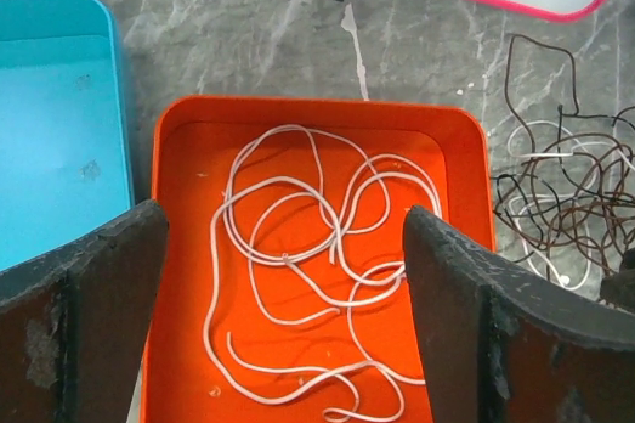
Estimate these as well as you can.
Q1. If this photo were flipped left-to-right, on which side would the orange tray at (193, 407) appear, right or left?
A1. right

Q2. Which border of the image, left or right, is farther from the orange tray at (193, 407)?
A2. right

